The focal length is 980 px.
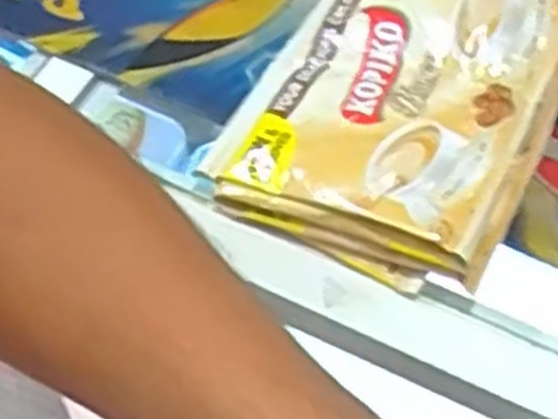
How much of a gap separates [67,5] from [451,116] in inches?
8.33

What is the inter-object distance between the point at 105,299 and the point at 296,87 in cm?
19.0

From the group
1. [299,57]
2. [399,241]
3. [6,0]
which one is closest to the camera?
[399,241]

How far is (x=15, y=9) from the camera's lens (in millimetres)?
501

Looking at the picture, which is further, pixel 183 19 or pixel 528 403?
pixel 183 19

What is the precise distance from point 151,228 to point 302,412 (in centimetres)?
7.1

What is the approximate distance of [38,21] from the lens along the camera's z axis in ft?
1.630

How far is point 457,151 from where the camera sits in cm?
41.0

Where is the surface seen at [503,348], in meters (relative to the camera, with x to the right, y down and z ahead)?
(0.094, 0.058, 0.413)

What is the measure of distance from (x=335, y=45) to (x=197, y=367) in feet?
0.721

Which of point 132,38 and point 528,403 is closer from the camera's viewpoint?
point 528,403

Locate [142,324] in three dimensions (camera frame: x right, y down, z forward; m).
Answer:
(-0.039, 0.033, 0.283)

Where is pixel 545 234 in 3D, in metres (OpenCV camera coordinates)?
(0.115, 0.011, 0.426)

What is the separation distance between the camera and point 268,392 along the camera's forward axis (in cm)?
27.7

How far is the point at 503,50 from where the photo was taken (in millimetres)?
431

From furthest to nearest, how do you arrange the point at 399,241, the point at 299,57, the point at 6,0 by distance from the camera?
the point at 6,0
the point at 299,57
the point at 399,241

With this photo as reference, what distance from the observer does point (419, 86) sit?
43.3 cm

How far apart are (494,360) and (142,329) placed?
0.604 ft

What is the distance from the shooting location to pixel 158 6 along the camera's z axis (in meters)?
0.499

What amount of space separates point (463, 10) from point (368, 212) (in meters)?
0.115

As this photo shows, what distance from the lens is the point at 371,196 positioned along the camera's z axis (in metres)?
0.395

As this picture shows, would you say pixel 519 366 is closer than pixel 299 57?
Yes

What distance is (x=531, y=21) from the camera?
43.5 centimetres
